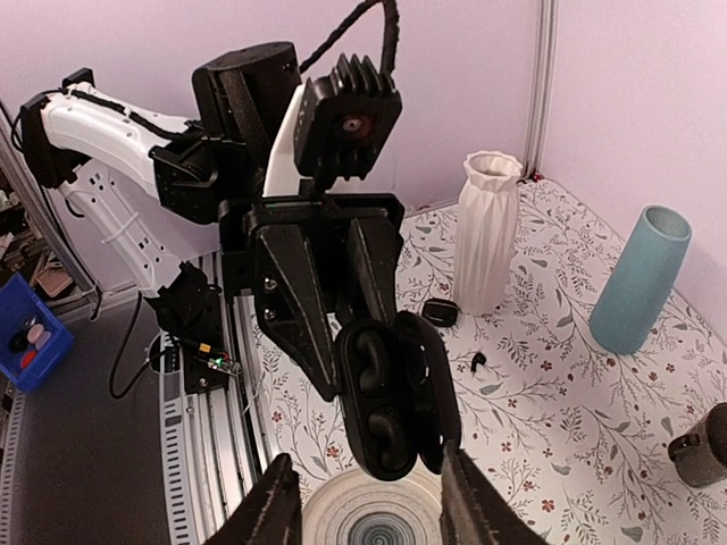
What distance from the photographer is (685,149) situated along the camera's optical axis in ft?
1.478

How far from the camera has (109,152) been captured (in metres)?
0.289

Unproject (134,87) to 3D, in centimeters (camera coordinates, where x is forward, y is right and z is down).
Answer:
(48.4, -35.9, -28.4)

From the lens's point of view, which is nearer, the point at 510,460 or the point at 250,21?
the point at 510,460

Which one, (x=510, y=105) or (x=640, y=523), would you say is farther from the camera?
(x=510, y=105)

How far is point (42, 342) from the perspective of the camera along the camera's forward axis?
586 mm

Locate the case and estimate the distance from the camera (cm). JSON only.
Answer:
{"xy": [392, 397], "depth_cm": 14.1}

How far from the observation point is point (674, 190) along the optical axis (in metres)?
0.500

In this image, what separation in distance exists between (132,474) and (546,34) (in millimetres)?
1054

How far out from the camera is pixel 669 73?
423 mm

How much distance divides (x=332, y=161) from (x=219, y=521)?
1.468 ft

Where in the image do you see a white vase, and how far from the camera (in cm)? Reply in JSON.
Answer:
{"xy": [486, 232], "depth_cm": 45.8}

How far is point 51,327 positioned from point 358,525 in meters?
0.649

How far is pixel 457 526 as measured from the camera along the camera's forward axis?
7.8 centimetres

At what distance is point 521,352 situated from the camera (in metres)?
0.516

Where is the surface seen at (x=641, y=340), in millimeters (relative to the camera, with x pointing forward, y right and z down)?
(457, 400, 101)

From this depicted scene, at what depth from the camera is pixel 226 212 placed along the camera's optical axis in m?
0.179

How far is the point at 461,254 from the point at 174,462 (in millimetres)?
487

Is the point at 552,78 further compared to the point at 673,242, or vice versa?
the point at 552,78
